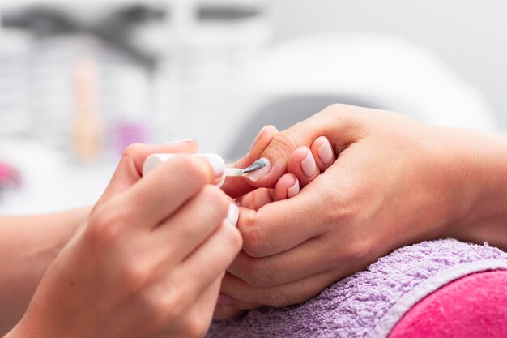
I want to know how far the white nail polish applicator is from the camera.
a: 13.1 cm
b: 53.2 cm
c: 26.4 cm
-> b
is the point at (x=115, y=246) further away than 80 cm from cam
a: Yes
b: No
-> b
From the camera, how far is the point at (x=407, y=200)?
a: 32.7 cm
b: 60.0 cm
-> b
distance from camera to the point at (x=355, y=198)?
a: 57.8 cm
b: 86.9 cm
c: 130.8 cm
-> a
Give the depth of the point at (x=242, y=186) relative to the camera.
a: 27.2 cm
b: 41.2 cm
c: 62.3 cm
d: 94.4 cm
-> c
Estimate the true distance between the white nail polish applicator at (x=209, y=157) and the point at (x=407, y=200).
a: 13.5 cm
b: 8.7 cm
-> a
Can you estimate how far the point at (x=115, y=246) is from the point at (x=242, y=186)?
a: 29.6 cm
b: 15.8 cm
-> b
